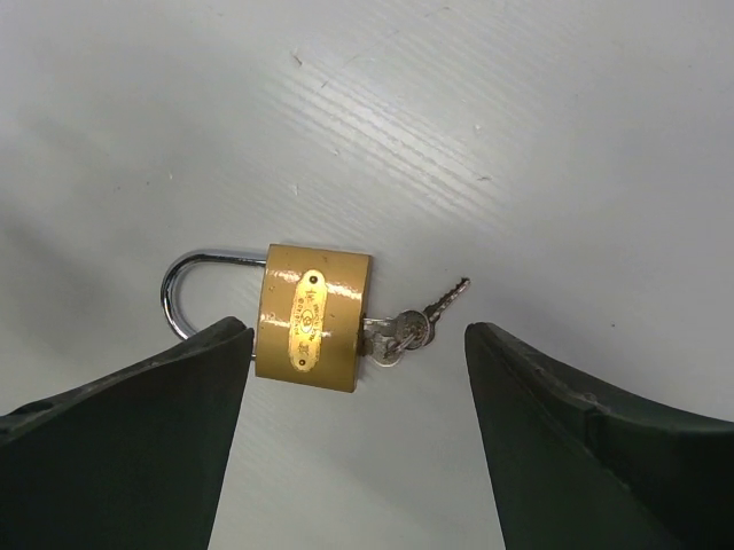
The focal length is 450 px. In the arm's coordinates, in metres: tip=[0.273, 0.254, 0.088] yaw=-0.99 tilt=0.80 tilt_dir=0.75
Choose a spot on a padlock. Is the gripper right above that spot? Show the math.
Padlock: at (314, 287)
Spot straight below the gripper: (385, 296)
Offset right in the image ≈ -0.031 m
Offset up in the image ≈ 0.005 m
Image right, in the arm's axes = (cos(yaw), sin(yaw)) = (cos(-0.99), sin(-0.99)) = (0.549, -0.836)
Image up, in the arm's axes = (-sin(yaw), cos(yaw)) = (0.836, 0.549)
Move = offset right · image right + offset up · image up = -0.031 · (0.549, -0.836) + 0.005 · (0.836, 0.549) = (-0.013, 0.029) m
Target = tip + move = (0.273, 0.254) + (-0.013, 0.029) = (0.260, 0.283) m
Length of the move = √((-0.013)² + 0.029²) = 0.032 m
Lined up (within 0.02 m)? 0.032 ≥ 0.02, so no
